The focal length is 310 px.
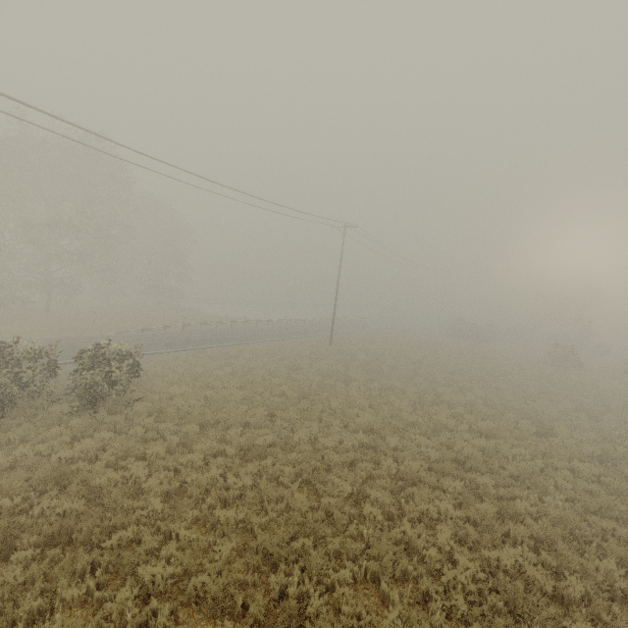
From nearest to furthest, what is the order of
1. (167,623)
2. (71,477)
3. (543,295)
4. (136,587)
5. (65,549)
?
1. (167,623)
2. (136,587)
3. (65,549)
4. (71,477)
5. (543,295)

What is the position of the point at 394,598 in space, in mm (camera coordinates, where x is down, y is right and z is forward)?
(5442, 1551, 6016)

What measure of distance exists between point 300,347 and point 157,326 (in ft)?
48.4

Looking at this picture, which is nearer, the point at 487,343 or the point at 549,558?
the point at 549,558

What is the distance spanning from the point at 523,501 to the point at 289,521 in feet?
21.8

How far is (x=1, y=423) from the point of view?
10703mm

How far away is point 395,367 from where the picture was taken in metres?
24.1

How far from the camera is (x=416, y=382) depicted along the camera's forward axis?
21078 mm

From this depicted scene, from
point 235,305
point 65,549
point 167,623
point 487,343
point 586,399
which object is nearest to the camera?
point 167,623

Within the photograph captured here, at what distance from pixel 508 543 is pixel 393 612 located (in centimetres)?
419

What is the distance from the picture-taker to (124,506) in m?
7.45

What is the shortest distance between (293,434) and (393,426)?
4.58 metres

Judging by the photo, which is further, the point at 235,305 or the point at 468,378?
the point at 235,305

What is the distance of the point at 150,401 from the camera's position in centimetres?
1368

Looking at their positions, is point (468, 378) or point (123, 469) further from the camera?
point (468, 378)

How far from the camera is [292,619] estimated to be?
541 cm

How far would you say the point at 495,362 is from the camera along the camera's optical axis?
31500mm
